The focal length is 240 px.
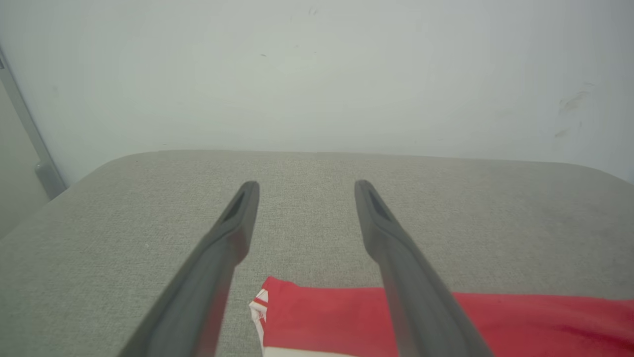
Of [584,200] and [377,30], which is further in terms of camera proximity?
[377,30]

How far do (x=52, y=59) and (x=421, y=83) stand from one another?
883 millimetres

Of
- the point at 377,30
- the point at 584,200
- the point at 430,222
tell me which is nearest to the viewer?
the point at 430,222

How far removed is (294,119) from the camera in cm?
62.3

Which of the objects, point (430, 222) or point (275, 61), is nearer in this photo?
point (430, 222)

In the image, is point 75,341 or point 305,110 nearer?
point 75,341

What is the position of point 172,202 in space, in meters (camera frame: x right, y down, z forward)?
(-0.193, 0.042, 0.322)

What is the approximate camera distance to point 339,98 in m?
0.601

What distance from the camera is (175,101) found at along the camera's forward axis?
0.591 metres

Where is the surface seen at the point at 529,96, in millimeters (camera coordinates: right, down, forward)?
(567, -197, 619)

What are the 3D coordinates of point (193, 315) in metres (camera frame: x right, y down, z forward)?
(-0.028, 0.034, 0.055)

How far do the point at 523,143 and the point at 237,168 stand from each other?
795mm

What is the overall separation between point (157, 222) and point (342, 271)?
0.736 feet

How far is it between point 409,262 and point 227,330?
187 millimetres

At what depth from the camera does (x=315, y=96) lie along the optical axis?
597 mm

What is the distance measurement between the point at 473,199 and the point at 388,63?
36.8 cm

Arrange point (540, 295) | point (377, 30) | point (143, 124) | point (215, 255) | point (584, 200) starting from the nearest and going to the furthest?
1. point (215, 255)
2. point (540, 295)
3. point (584, 200)
4. point (377, 30)
5. point (143, 124)

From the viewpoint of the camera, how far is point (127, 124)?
24.20 inches

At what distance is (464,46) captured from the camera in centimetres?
55.5

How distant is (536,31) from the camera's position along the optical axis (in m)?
0.543

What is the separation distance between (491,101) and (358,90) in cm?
35.9

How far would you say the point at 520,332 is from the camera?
0.185 m

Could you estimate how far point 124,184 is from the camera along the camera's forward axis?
14.24 inches
